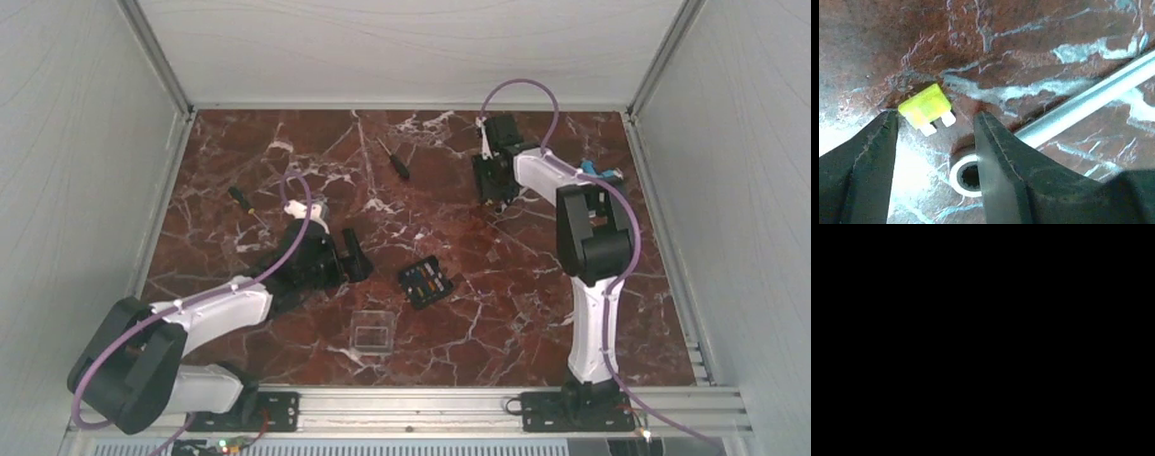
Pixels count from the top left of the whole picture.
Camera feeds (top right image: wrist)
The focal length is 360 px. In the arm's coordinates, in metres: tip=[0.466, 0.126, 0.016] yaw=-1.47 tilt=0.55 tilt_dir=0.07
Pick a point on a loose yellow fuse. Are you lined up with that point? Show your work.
Loose yellow fuse: pixel (925, 107)
Where the gripper would land: (924, 116)
Gap right in the picture ≈ 0.001 m
Gap up in the picture ≈ 0.006 m
Picture right, in the arm's axes = (cos(yaw), sin(yaw)) = (cos(-1.47), sin(-1.47)) = (0.101, -0.995)
Picture up, in the arm's axes = (-sin(yaw), cos(yaw)) = (0.995, 0.101)
Move = gap right · picture right + gap up · picture up = 0.001 · (0.101, -0.995) + 0.006 · (0.995, 0.101) = (0.006, 0.000) m
Goal = tip + move = (0.466, 0.126) + (0.006, 0.000) = (0.472, 0.126) m
Length of the move = √(0.006² + 0.000²) = 0.006 m
Lined up (within 0.02 m)? 0.006 < 0.02, so yes
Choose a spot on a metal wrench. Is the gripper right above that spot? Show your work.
Metal wrench: pixel (1101, 92)
Where the gripper would land: (924, 116)
Gap right in the picture ≈ 0.071 m
Gap up in the picture ≈ 0.012 m
Picture right, in the arm's axes = (cos(yaw), sin(yaw)) = (cos(-1.47), sin(-1.47)) = (0.101, -0.995)
Picture up, in the arm's axes = (-sin(yaw), cos(yaw)) = (0.995, 0.101)
Move = gap right · picture right + gap up · picture up = 0.071 · (0.101, -0.995) + 0.012 · (0.995, 0.101) = (0.019, -0.069) m
Goal = tip + move = (0.466, 0.126) + (0.019, -0.069) = (0.485, 0.057) m
Length of the move = √(0.019² + (-0.069)²) = 0.072 m
Lined up (within 0.02 m)? 0.072 ≥ 0.02, so no
